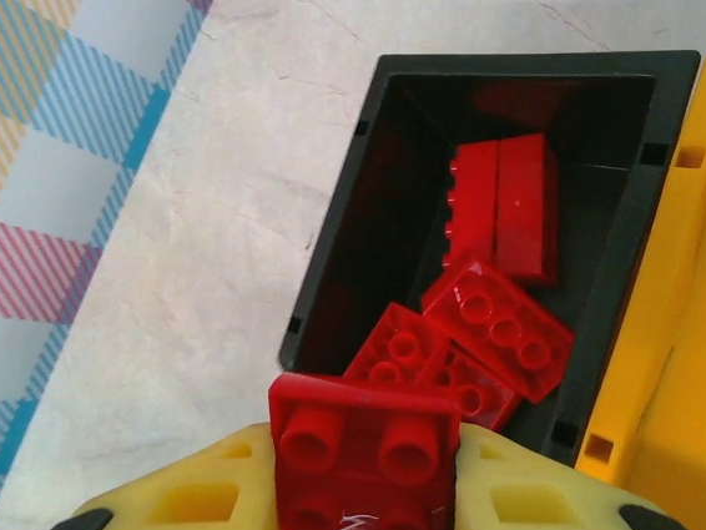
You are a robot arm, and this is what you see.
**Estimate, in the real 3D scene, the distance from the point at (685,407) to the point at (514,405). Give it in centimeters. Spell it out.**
Six centimetres.

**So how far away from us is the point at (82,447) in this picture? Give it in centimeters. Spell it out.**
Forty centimetres.

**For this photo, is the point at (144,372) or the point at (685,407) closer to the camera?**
The point at (685,407).

